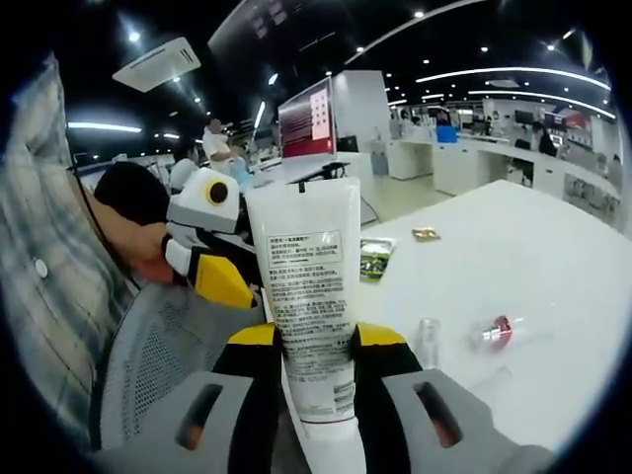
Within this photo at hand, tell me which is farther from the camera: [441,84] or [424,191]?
[441,84]

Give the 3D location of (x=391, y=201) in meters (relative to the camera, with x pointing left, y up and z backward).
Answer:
(-0.999, 0.425, -2.684)

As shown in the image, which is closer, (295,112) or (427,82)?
(295,112)

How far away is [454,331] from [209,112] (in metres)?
5.77

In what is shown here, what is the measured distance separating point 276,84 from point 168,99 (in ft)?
8.17

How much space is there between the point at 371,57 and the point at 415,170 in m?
2.75

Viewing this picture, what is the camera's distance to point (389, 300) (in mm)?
314

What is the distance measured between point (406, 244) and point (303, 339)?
0.41 meters

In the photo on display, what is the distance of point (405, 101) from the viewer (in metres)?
4.54

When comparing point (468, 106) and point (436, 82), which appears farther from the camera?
point (436, 82)

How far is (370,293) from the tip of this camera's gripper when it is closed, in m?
0.23

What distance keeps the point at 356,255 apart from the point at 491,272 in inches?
14.75

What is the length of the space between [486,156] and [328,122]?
2.56 metres

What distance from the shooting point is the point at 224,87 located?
327.8 centimetres

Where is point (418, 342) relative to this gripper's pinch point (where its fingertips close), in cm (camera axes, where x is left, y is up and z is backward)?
(-11.4, -8.1, -8.6)

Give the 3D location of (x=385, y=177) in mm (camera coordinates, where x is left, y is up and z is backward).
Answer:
(-1340, 1108, -3871)

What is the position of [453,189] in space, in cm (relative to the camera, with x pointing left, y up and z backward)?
(-187.6, 61.1, -239.6)

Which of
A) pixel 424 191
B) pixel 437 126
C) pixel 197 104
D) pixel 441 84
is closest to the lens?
pixel 437 126

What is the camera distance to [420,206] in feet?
7.73

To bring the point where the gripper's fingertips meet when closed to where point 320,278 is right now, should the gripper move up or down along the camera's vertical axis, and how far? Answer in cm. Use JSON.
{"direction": "up", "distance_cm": 3.5}

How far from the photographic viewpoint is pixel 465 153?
6.449ft

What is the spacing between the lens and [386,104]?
399.9 centimetres

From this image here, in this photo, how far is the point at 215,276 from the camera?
0.380 feet

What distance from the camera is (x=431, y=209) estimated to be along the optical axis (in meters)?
0.58

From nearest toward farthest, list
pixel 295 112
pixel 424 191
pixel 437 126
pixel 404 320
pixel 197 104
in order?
pixel 404 320
pixel 295 112
pixel 437 126
pixel 424 191
pixel 197 104

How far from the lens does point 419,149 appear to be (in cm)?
326.3

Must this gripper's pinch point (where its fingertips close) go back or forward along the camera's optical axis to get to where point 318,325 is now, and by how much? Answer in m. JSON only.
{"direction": "back", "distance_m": 0.034}
